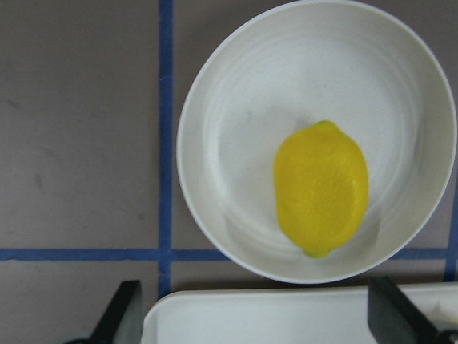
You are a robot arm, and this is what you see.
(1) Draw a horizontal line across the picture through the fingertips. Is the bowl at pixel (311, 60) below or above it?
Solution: Above.
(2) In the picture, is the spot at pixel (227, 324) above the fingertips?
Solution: No.
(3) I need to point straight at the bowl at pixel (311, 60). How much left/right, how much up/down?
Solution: 5.0 centimetres to the right, 11.1 centimetres up.
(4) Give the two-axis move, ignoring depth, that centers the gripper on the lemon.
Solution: 5.0 centimetres to the right, 3.7 centimetres up.
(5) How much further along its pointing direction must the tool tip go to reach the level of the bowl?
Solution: 12.1 centimetres.
